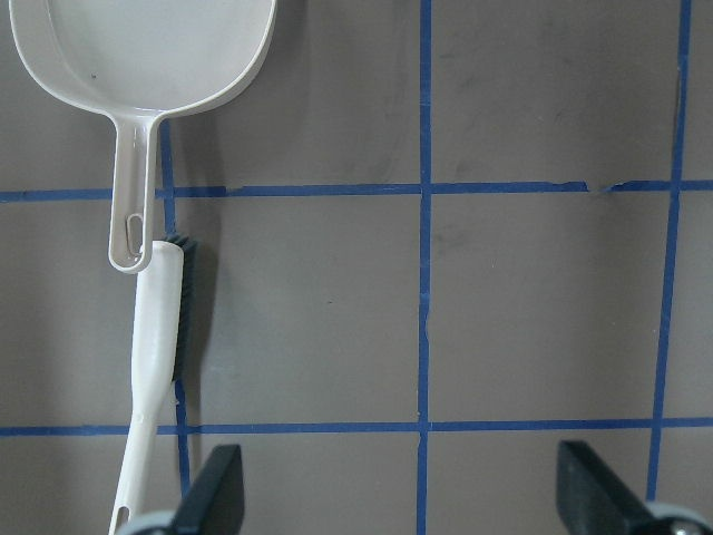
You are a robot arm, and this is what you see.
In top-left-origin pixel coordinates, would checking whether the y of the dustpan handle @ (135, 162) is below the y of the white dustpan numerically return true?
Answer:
No.
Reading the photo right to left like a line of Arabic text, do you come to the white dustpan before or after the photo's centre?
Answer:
After.
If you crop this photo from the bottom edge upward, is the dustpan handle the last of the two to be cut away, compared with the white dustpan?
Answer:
No.
